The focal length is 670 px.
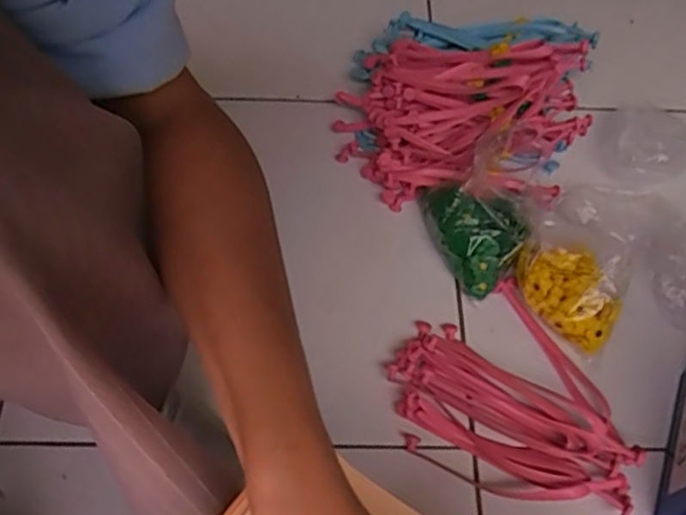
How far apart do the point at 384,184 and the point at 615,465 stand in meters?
0.333

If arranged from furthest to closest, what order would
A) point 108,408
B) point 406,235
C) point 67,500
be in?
point 406,235, point 67,500, point 108,408

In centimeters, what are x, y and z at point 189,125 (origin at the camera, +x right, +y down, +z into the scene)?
(-6.8, -5.8, 29.8)

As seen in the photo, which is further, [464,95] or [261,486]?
[464,95]

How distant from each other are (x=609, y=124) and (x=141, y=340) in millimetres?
600

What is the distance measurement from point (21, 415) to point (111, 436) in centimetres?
35.2

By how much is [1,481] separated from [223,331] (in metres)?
0.387

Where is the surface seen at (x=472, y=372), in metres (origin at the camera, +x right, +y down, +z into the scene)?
(0.112, 0.099, 0.578)

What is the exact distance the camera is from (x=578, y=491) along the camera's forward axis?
518 millimetres

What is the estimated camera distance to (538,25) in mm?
715

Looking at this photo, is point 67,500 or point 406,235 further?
point 406,235

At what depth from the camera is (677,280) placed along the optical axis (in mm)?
597

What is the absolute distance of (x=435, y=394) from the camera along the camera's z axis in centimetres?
56.5

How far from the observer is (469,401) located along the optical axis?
56.3 centimetres

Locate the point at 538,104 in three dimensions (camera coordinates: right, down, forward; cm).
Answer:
(18.9, -14.7, 64.6)

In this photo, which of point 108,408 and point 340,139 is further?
point 340,139

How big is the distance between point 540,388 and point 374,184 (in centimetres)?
26.3

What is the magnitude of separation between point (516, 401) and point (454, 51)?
367 mm

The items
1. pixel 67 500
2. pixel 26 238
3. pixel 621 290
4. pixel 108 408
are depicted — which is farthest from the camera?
pixel 621 290

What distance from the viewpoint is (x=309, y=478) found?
0.692 feet

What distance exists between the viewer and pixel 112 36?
0.817 ft

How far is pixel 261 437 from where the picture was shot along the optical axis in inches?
8.68

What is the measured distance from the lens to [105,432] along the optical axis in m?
0.251
